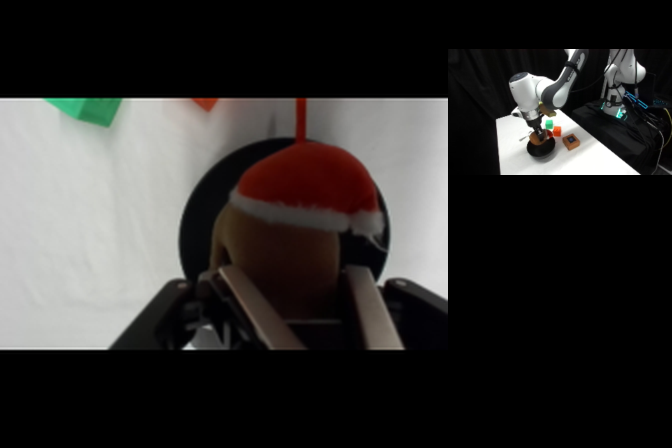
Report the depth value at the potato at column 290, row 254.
roughly 0.118 metres
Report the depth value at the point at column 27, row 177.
roughly 0.263 metres
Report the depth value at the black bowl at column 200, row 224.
roughly 0.222 metres
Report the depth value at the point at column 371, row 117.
roughly 0.232 metres
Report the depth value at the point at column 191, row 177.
roughly 0.254 metres
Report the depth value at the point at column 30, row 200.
roughly 0.269 metres
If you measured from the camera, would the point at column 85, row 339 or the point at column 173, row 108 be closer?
the point at column 173, row 108
